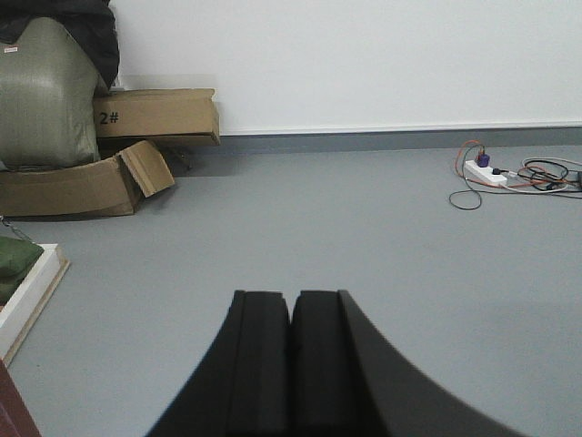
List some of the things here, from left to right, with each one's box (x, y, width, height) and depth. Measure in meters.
cardboard box: [0, 141, 175, 76], 1.790 m
white wooden tray: [0, 244, 70, 123], 1.362 m
gray-green stuffed bag: [0, 17, 105, 153], 1.659 m
cardboard box: [94, 88, 126, 58], 1.943 m
white power strip: [465, 160, 42, 27], 2.055 m

